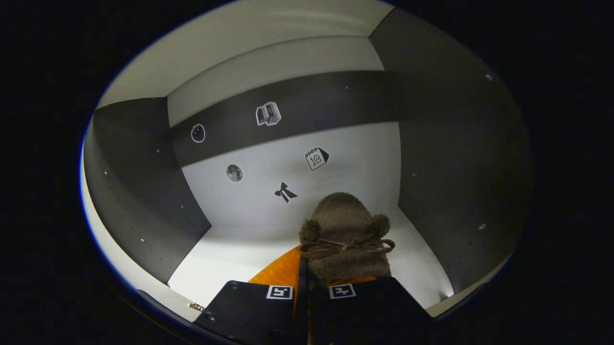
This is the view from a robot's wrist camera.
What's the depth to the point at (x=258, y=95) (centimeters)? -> 23.6 cm.
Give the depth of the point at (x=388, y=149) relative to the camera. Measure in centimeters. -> 26.3 cm.
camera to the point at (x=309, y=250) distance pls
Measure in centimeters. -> 11.1 cm.
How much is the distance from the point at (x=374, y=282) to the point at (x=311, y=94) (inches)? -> 11.4 in.
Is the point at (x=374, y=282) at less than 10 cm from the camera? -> Yes.
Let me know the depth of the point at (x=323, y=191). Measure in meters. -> 0.302 m.
